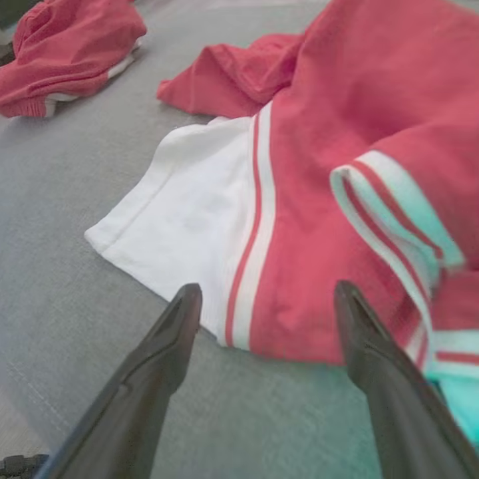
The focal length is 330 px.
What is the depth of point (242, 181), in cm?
19.2
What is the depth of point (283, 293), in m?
0.146
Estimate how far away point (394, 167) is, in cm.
10.5
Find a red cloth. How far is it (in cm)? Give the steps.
Position in the image: (77, 35)
Edges: (18, 22), (100, 88)
Apparent size = sqrt((100 - 18)^2 + (88 - 22)^2) = 105 px
Real size: about 9.6 cm
Distance = focal length * real size / apparent size = 330 * 9.6 / 105 = 30.2 cm
